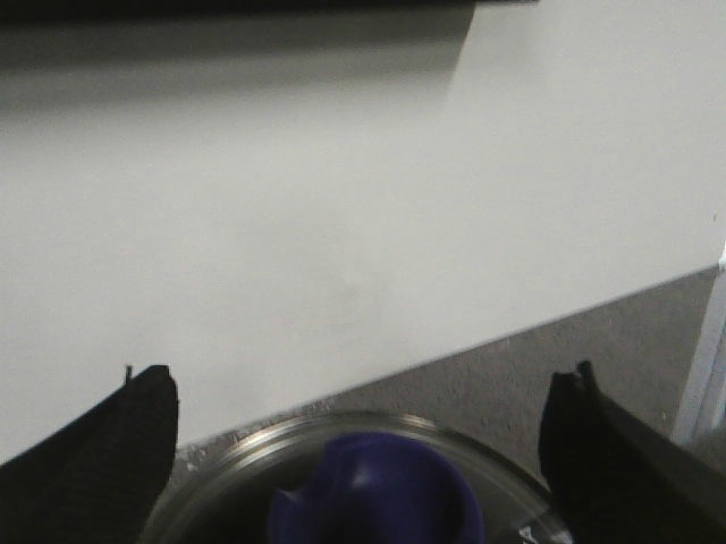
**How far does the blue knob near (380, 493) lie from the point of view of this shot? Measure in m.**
0.173

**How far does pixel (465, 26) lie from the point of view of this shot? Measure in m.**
0.392

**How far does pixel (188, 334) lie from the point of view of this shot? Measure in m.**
0.392

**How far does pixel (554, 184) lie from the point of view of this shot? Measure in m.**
0.480

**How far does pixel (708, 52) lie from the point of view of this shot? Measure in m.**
0.489

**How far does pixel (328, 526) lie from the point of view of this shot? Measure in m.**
0.164

